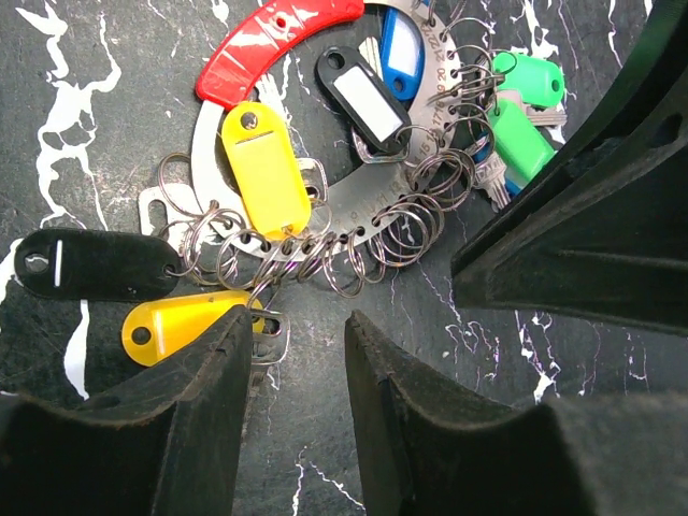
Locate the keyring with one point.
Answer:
(361, 220)

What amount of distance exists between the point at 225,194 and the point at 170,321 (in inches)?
1.89

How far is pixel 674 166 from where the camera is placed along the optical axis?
0.128m

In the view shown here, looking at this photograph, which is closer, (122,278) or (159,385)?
(159,385)

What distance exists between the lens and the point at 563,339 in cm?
25.0

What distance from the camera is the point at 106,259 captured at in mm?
142

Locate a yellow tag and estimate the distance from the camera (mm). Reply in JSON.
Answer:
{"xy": [262, 167], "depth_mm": 158}

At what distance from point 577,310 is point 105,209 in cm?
15.6

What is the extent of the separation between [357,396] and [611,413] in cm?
8.3

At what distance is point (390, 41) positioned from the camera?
0.195 meters

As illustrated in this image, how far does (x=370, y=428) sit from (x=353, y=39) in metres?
0.156

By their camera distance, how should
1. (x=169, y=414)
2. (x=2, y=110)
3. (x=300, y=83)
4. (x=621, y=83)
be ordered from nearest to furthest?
(x=169, y=414), (x=2, y=110), (x=621, y=83), (x=300, y=83)

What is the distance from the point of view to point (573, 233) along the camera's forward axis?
14.5 cm

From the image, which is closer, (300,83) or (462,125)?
(300,83)

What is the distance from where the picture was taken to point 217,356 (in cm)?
9.8

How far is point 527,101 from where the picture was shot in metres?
0.231

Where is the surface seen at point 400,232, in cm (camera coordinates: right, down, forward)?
(2.3, -1.1, 20.0)

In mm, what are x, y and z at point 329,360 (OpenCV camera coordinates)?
(-6, 40, 183)

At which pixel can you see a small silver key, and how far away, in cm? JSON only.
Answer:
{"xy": [271, 339], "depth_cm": 17.2}

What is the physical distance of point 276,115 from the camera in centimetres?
16.0
